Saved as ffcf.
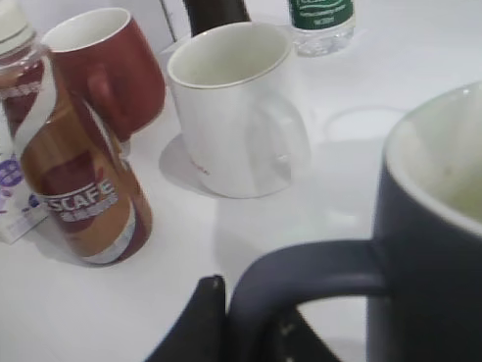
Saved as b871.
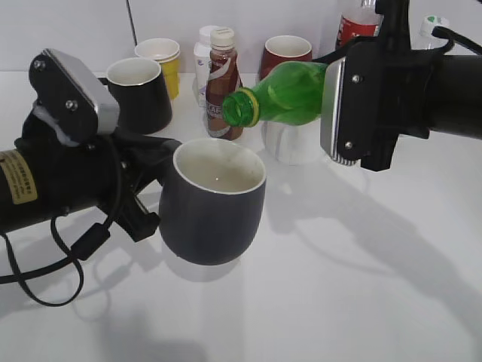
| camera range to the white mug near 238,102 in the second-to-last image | 277 millimetres |
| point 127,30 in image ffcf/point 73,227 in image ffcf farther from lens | point 127,30 in image ffcf |
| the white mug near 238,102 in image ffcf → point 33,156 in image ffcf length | 116 millimetres |
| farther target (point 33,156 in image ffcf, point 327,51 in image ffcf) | point 327,51 in image ffcf |
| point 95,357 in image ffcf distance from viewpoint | 257 millimetres |
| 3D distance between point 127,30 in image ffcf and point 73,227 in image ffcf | 179 millimetres |
